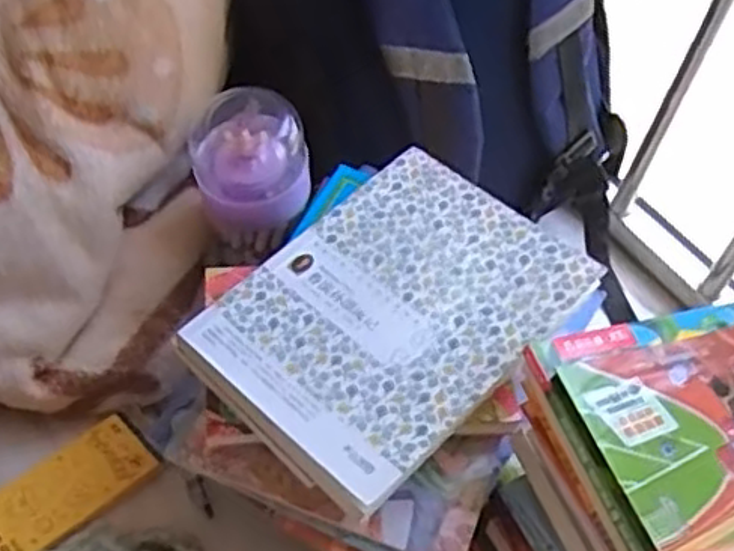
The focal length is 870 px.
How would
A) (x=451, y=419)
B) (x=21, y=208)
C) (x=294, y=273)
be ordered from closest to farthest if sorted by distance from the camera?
1. (x=451, y=419)
2. (x=294, y=273)
3. (x=21, y=208)

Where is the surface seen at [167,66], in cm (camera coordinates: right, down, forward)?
(-15.0, -15.7, 64.8)

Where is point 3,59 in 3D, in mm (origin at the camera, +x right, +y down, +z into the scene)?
(-259, -155, 603)

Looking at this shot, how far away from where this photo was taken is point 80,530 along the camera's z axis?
60.0 cm

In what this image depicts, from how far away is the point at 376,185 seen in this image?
59.8 centimetres

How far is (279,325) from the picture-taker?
20.87 inches

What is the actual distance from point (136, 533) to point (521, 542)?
0.262 meters

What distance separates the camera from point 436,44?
0.667 meters

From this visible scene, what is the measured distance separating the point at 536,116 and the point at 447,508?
343mm

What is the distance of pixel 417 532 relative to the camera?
1.712ft

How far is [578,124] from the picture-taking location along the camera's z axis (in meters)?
0.758

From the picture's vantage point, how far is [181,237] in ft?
2.207

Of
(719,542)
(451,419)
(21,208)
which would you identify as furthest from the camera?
(21,208)

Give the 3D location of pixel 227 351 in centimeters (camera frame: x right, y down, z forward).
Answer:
(-8.4, 4.6, 52.0)

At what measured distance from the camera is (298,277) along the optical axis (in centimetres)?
55.3

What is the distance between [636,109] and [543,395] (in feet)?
1.590

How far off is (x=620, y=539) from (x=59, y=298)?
41.5 cm

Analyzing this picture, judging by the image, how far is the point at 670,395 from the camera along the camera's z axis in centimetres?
48.9

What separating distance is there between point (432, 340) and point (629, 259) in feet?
1.313

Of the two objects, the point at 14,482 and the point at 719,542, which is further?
the point at 14,482

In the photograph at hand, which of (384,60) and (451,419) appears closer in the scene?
(451,419)

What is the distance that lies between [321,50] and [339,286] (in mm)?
232

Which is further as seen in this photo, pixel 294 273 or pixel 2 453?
pixel 2 453
